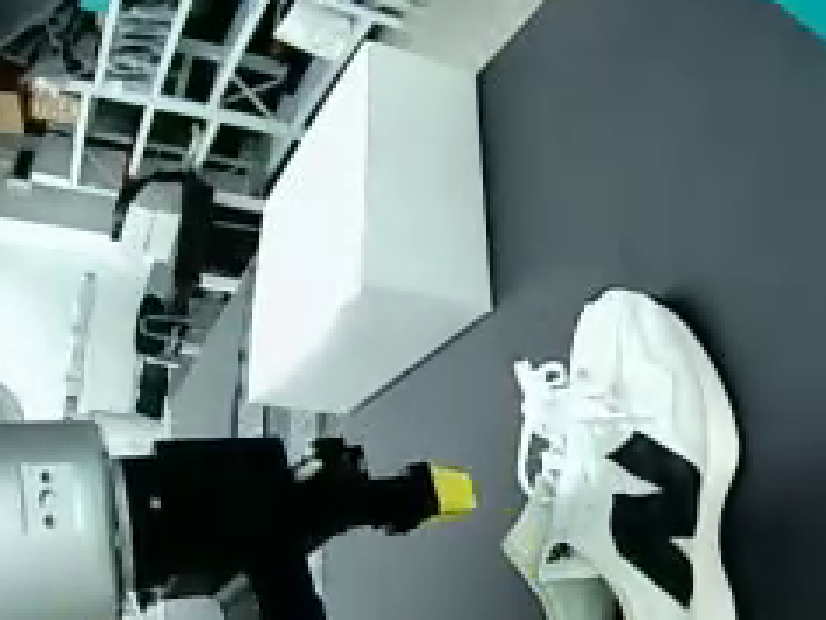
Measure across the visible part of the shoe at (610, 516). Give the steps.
Actual size ≈ 11.9 cm
Opposite edges: (522, 518), (718, 515)
Size in pixels = √((718 - 522)² + (518 - 515)²) = 196 px
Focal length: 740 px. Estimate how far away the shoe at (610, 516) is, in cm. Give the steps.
Distance = focal length × actual size / size in pixels = 740 × 11.9 / 196 = 44.9 cm
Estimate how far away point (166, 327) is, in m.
3.539
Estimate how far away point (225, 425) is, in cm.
170.4
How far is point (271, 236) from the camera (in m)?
0.939
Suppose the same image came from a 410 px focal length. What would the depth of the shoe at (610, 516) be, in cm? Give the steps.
Distance = focal length × actual size / size in pixels = 410 × 11.9 / 196 = 24.9 cm
